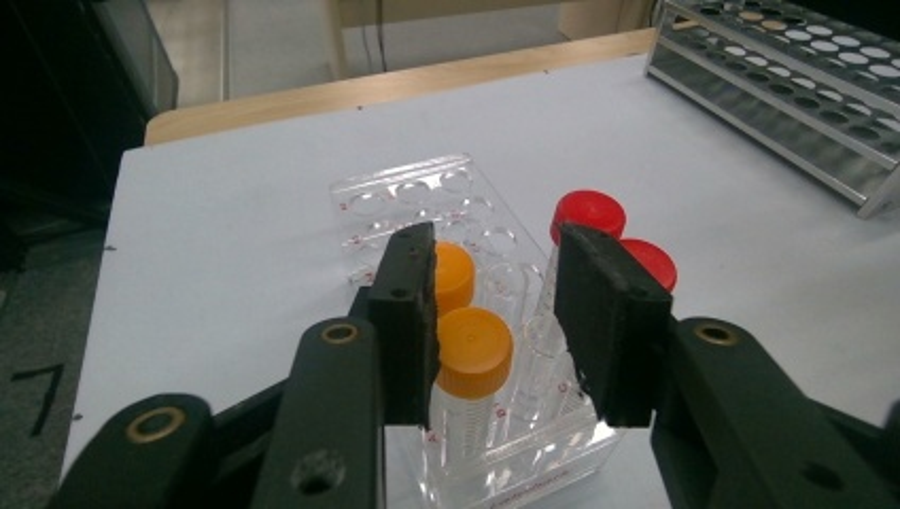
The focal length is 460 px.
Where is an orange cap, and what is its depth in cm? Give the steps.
Position in the image: (474, 331)
Opposite edges: (475, 308), (475, 397)
Size in pixels = 397 - 308 = 89 px
Real size: about 2.2 cm
Depth = focal length * real size / size in pixels = 460 * 2.2 / 89 = 11.4 cm
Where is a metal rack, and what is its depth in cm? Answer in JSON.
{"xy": [788, 71], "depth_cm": 36.5}
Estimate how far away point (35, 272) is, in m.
1.210
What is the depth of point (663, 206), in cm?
33.3
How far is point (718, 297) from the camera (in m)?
0.275
